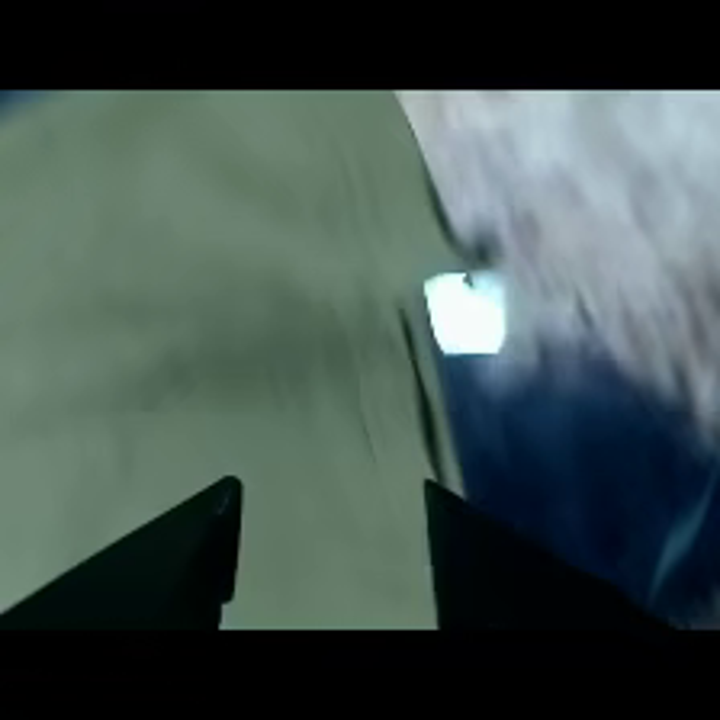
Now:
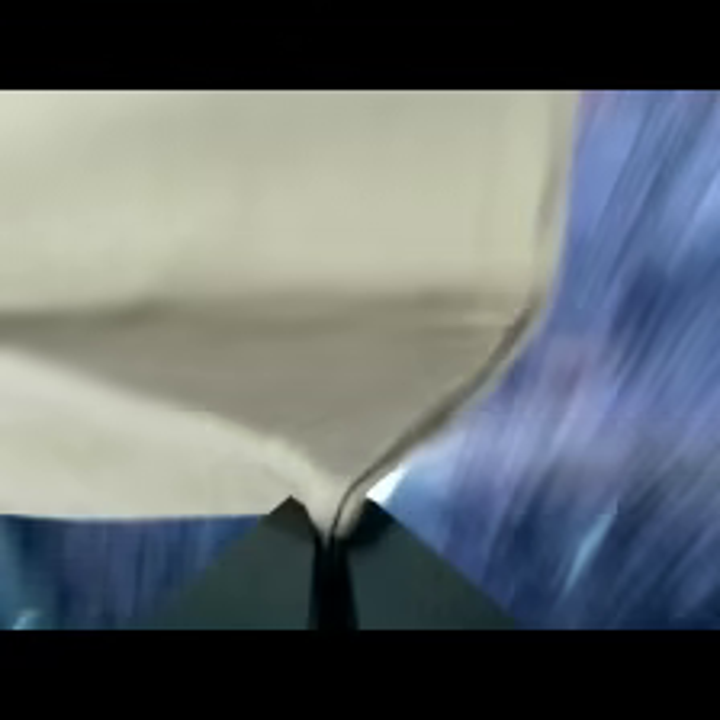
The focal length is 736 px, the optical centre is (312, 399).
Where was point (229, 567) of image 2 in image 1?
on the gripper
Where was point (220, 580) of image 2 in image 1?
on the gripper
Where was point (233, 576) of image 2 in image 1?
on the gripper
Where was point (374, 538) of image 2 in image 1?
on the gripper
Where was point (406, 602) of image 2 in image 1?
on the gripper
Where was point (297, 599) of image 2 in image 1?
on the gripper
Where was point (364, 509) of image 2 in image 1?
on the gripper
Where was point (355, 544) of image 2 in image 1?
on the gripper
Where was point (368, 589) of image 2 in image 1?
on the gripper
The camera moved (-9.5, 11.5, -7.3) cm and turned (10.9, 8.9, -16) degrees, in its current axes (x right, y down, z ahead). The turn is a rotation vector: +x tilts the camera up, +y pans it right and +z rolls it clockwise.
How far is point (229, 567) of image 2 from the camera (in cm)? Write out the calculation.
Match in image 1: it moves with the camera, so can't triangulate
Estimated depth: about 11.7 cm
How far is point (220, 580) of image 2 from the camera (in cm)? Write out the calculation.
Match in image 1: it moves with the camera, so can't triangulate
Estimated depth: about 11.2 cm
